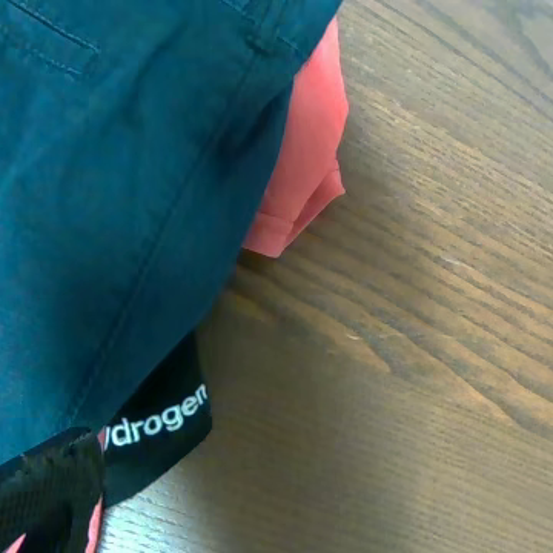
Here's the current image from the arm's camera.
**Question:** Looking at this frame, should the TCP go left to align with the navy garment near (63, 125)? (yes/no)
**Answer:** Yes

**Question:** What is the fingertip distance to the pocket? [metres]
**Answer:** 0.191 meters

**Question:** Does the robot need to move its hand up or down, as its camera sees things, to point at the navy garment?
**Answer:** Up

